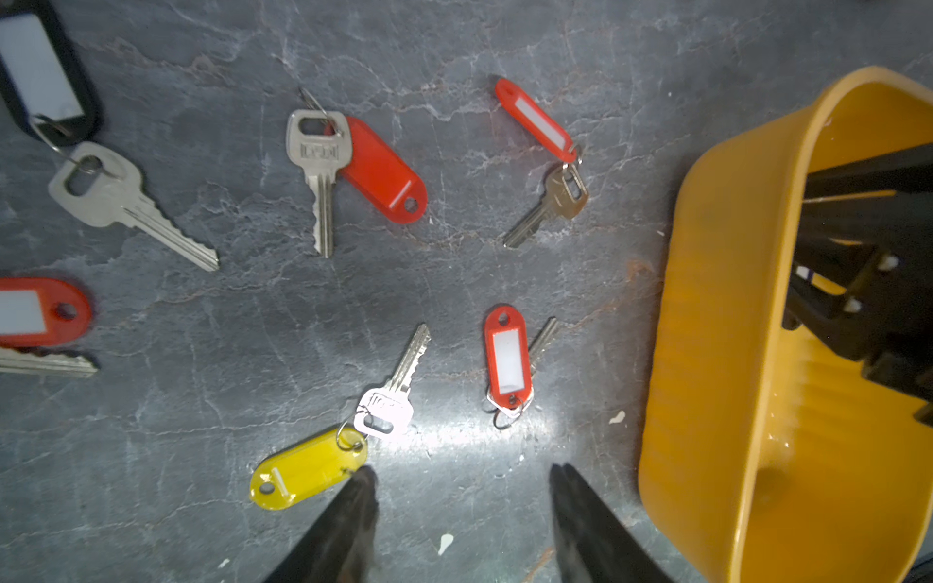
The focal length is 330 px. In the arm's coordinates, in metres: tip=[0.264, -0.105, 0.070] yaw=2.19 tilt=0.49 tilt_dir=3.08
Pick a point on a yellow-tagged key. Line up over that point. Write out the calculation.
Yellow-tagged key: pixel (307, 469)
Where the gripper would land: (420, 392)
Offset right in the picture: about -0.050 m
Offset up in the picture: about -0.026 m
Picture right, in the arm's axes = (cos(yaw), sin(yaw)) = (cos(2.19), sin(2.19)) = (-0.580, 0.814)
Picture up, in the arm's axes = (-sin(yaw), cos(yaw)) = (-0.814, -0.580)
Move = offset right * picture right + offset up * picture up = -0.050 * (-0.580, 0.814) + (-0.026) * (-0.814, -0.580) = (0.050, -0.026) m
Goal = tip + move = (0.264, -0.105) + (0.050, -0.026) = (0.314, -0.131) m
Distance to move = sqrt(0.050^2 + (-0.026)^2) = 0.056 m
Lined up to begin with (within 0.02 m)? 0.056 >= 0.02, so no
